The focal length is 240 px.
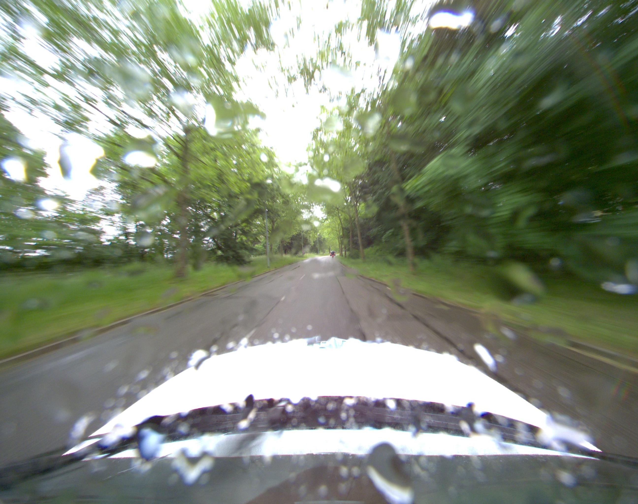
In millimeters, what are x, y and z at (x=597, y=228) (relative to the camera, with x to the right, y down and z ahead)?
(5151, -405, 4493)

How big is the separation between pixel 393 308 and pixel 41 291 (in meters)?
10.7

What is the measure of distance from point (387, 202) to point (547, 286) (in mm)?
12847

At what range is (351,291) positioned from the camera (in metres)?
9.31

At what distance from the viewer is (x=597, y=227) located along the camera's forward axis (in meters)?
4.49

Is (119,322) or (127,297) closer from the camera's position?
(119,322)

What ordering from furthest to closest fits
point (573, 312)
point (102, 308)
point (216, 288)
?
point (216, 288) > point (102, 308) > point (573, 312)

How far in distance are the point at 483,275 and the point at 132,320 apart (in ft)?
35.6

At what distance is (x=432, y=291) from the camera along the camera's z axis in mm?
7222

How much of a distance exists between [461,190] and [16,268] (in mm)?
31207

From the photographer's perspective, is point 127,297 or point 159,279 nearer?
point 127,297

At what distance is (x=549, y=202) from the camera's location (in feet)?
25.7

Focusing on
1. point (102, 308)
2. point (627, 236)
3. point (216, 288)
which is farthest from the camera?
point (216, 288)

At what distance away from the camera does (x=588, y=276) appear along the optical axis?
6.40 m

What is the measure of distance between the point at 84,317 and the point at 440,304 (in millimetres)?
9219

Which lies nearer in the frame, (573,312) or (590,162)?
(573,312)

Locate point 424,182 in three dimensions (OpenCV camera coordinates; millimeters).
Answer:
(2531, -1687, 5996)

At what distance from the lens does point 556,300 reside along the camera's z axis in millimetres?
4776

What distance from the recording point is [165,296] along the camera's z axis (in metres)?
8.49

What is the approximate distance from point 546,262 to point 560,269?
0.82 metres

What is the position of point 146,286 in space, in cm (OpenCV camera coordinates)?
(-796, 158, 1071)

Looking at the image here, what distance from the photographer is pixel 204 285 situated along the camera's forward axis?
11119 millimetres

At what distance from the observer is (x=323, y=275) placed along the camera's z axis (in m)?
16.1
